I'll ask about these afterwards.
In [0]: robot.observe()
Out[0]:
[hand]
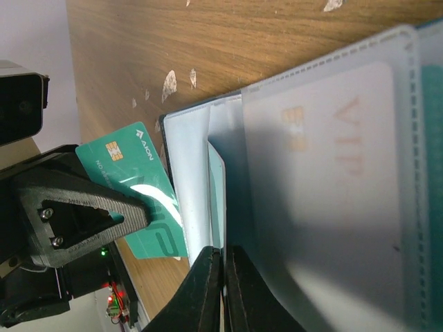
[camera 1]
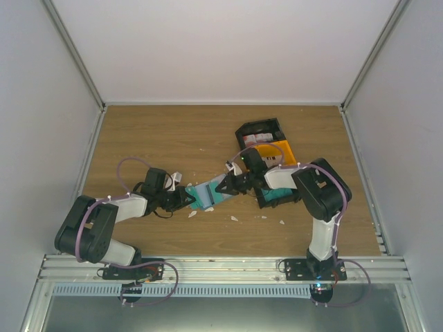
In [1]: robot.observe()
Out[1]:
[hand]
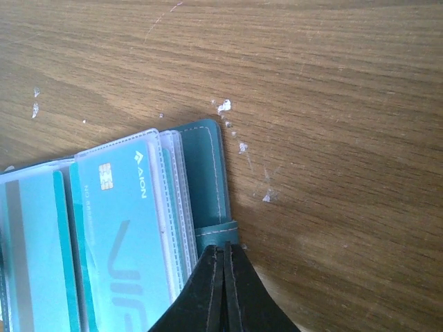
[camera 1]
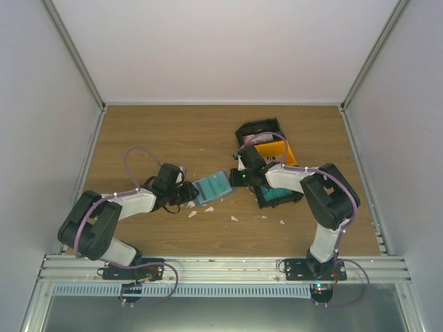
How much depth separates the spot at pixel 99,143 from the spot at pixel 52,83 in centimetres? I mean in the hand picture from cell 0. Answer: 35.1 centimeters
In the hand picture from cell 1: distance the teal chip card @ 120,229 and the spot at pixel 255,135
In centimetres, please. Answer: 6.5 centimeters
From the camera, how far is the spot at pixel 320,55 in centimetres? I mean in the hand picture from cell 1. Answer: 9.4 centimeters
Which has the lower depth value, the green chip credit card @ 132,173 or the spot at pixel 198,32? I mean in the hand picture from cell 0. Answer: The spot at pixel 198,32
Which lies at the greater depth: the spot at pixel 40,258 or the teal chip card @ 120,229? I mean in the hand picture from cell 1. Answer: The spot at pixel 40,258
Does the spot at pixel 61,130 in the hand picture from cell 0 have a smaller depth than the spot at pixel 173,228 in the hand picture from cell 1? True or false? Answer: False
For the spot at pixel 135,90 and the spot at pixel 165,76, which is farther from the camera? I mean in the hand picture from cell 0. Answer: The spot at pixel 135,90
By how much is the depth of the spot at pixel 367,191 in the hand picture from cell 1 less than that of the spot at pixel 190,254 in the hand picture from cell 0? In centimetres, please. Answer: 5.5 centimeters
